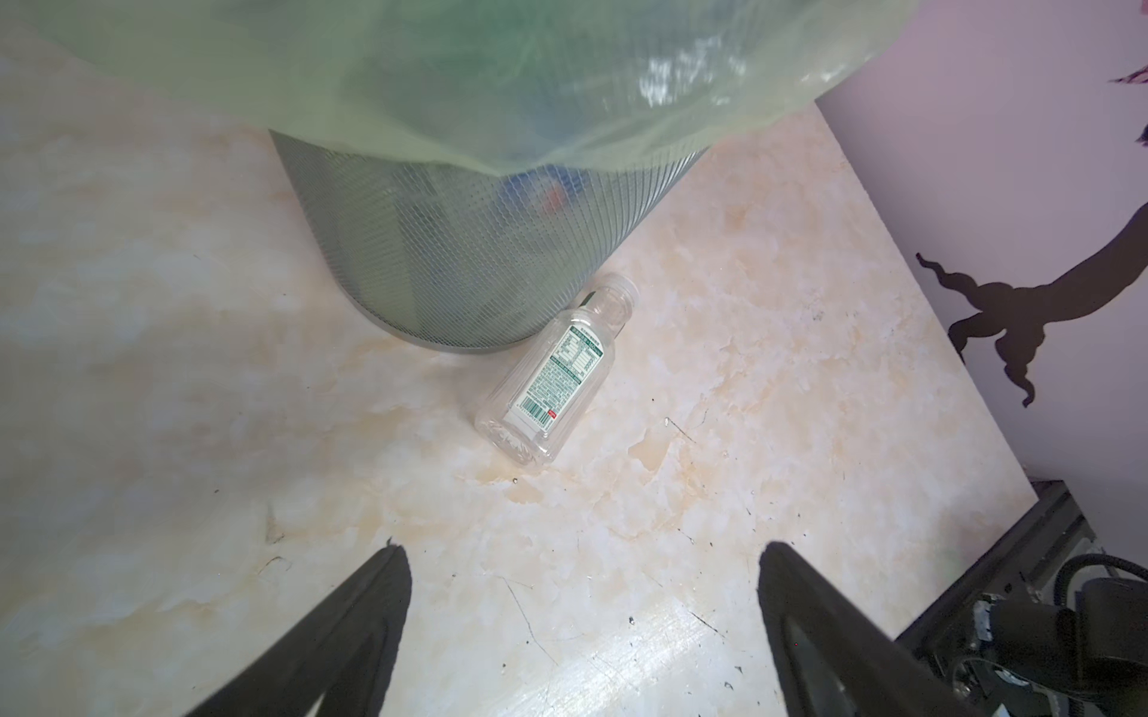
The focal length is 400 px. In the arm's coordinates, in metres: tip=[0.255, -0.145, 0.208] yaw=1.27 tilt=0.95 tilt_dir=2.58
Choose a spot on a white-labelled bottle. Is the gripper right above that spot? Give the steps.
White-labelled bottle: at (528, 416)
Where the gripper would land: (473, 556)
Gap right in the image: about 0.019 m
Gap up in the image: about 0.074 m
Image right, in the arm's axes = (cos(yaw), sin(yaw)) = (cos(1.27), sin(1.27)) = (0.296, 0.955)
Image up, in the arm's axes = (-sin(yaw), cos(yaw)) = (-0.955, 0.296)
Move = gap right * image right + gap up * image up = 0.019 * (0.296, 0.955) + 0.074 * (-0.955, 0.296) = (-0.065, 0.040) m
New position = tip + move = (0.255, -0.145) + (-0.065, 0.040) = (0.190, -0.105) m
Length of the move = sqrt((-0.065)^2 + 0.040^2) = 0.076 m
Lined up (within 0.02 m)? 0.076 >= 0.02, so no
